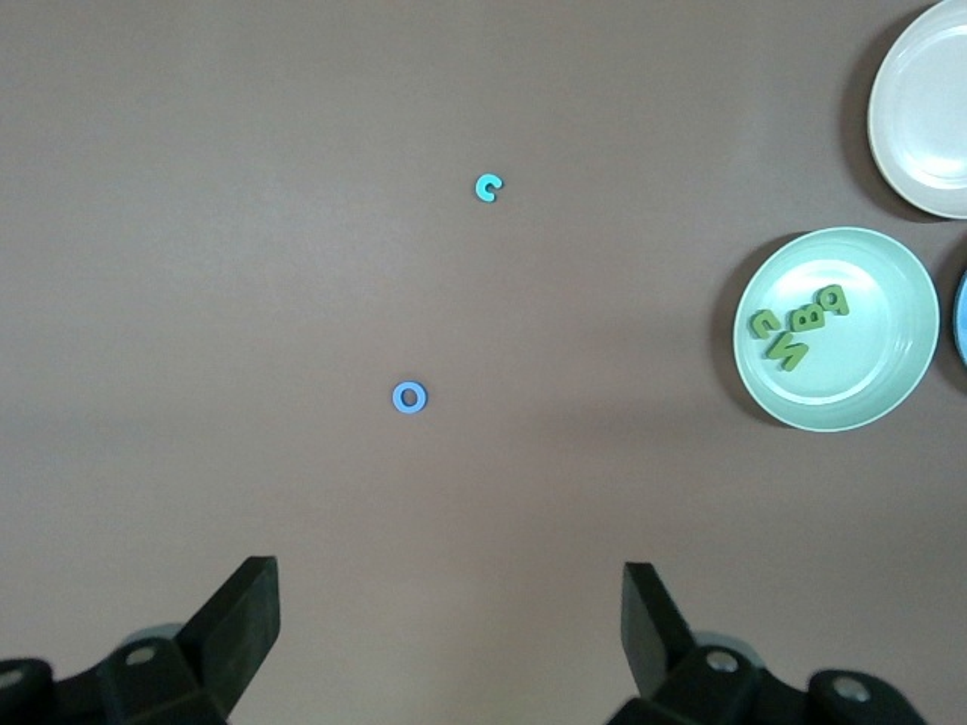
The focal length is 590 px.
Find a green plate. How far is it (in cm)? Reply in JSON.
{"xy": [837, 317], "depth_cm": 57.6}
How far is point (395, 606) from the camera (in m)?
0.63
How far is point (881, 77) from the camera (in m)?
0.53
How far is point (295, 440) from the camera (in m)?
0.60
